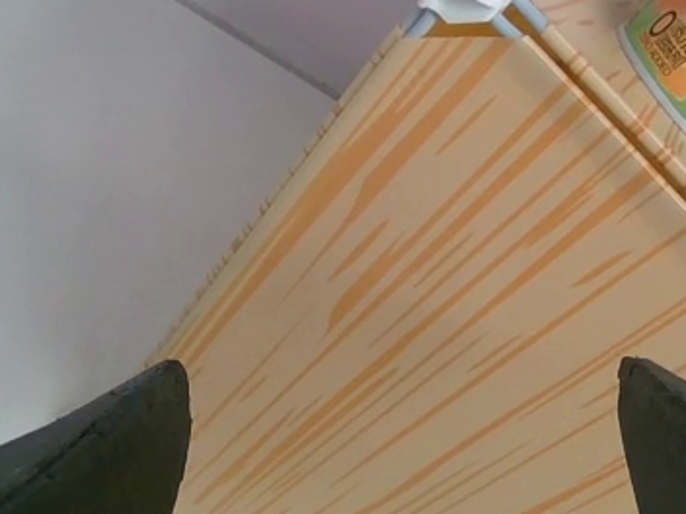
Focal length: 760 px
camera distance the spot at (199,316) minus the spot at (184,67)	-30.3cm
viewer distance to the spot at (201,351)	31.4cm
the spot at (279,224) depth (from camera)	26.4cm
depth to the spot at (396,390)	26.6cm
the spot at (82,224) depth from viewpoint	47.3cm
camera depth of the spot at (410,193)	23.1cm
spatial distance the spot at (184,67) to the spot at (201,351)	35.4cm
